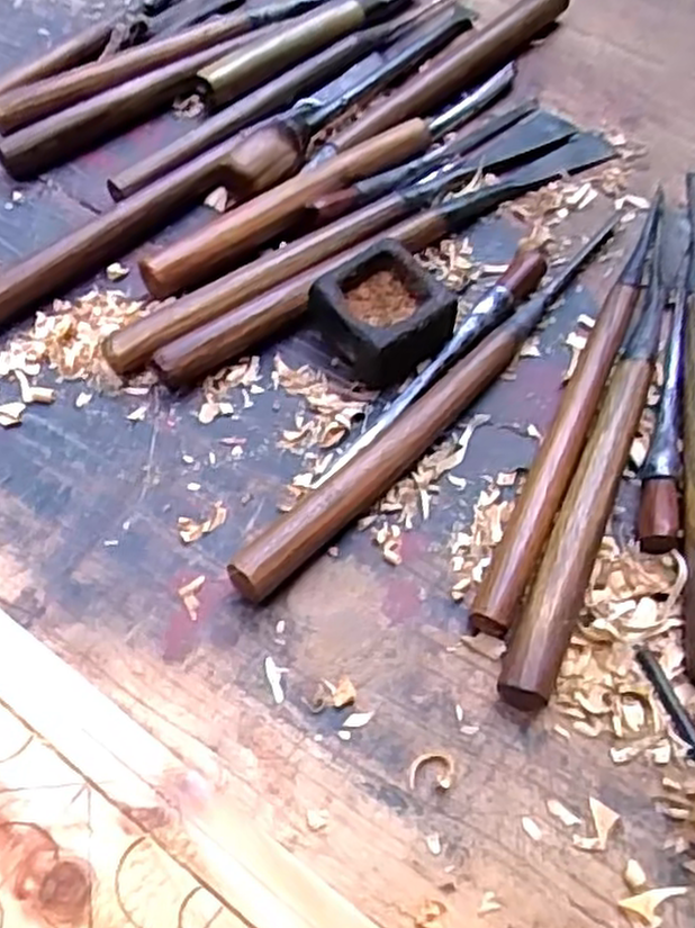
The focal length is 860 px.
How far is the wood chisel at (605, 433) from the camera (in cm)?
34.3
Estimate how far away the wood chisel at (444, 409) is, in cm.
35.1
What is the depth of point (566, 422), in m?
0.35
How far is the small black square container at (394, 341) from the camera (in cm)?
36.6
